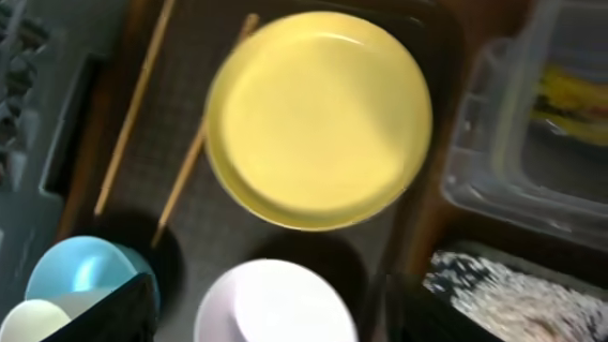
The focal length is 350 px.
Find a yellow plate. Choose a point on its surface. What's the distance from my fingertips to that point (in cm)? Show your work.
Where the fingertips would meet: pixel (262, 302), depth ≈ 9.5 cm
Yellow plate: pixel (317, 116), depth ≈ 30.6 cm
Ahead = object depth - fingertip depth = 30.6 - 9.5 = 21.1 cm
Right of the fingertips ≈ 4.8 cm
Down from the fingertips ≈ -8.6 cm
Straight-line distance = √(ahead² + right² + down²) = √(21.1² + 4.8² + (-8.6)²) = 23.3 cm
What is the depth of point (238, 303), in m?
0.290
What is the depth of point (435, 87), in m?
0.285
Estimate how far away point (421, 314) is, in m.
0.072
